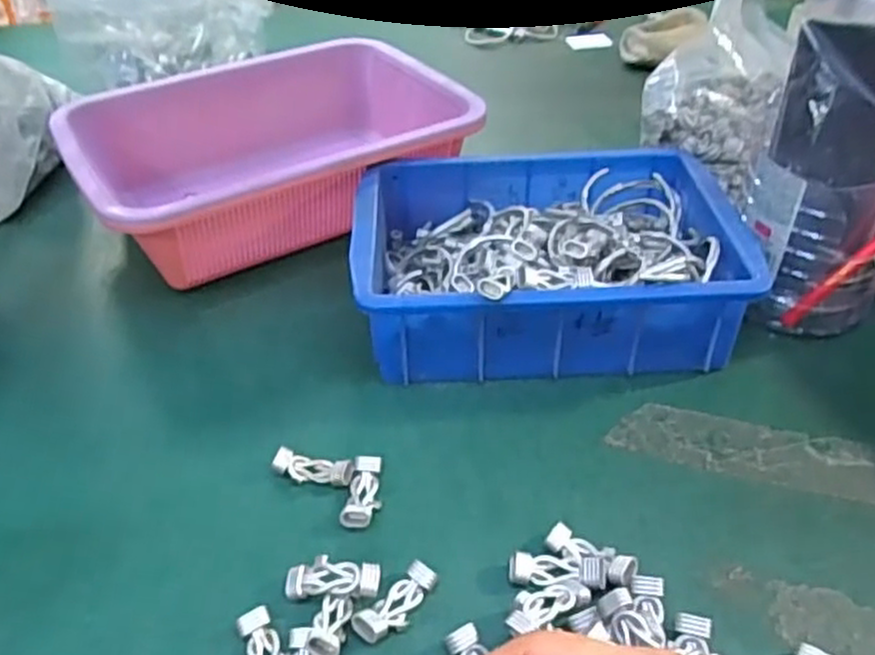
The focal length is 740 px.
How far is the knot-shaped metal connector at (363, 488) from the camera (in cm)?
39.8
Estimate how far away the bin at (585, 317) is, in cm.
50.7
